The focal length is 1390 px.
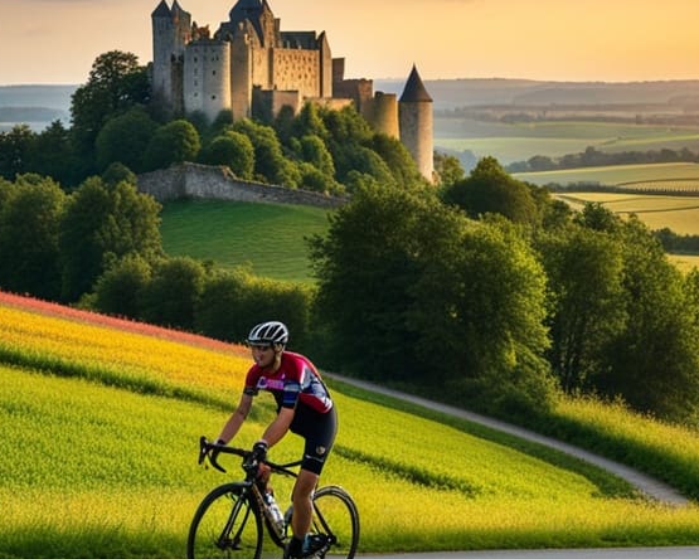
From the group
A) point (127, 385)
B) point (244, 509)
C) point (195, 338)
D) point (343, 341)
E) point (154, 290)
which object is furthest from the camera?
point (154, 290)

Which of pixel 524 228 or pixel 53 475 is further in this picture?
pixel 524 228

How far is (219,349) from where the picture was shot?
45.3 metres

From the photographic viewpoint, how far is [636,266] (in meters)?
75.0

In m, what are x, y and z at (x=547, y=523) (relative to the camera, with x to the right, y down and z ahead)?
(3.16, 3.89, 22.17)

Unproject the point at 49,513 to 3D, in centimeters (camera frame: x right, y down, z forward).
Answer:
(-344, 268, 1601)

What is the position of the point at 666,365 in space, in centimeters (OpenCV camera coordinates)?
(1613, 439, 7055)

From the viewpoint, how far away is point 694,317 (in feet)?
233

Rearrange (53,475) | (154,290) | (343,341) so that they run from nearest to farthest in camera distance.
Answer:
(53,475), (343,341), (154,290)

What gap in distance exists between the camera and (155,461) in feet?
78.1

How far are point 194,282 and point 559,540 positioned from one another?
58.5 metres

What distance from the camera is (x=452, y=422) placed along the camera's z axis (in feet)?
153

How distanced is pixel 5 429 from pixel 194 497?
4778mm

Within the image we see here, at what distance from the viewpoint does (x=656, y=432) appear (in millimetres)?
47815

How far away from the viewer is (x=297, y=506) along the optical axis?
12846mm

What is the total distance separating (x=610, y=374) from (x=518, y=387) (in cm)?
1852

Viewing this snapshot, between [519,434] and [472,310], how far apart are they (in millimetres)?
12687

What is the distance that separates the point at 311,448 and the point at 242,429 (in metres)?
17.6

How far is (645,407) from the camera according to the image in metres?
69.9

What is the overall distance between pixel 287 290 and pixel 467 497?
44170 millimetres

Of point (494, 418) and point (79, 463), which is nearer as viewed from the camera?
point (79, 463)

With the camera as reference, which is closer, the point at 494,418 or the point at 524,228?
the point at 494,418

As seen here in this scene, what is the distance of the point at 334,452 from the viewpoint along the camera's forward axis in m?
31.4
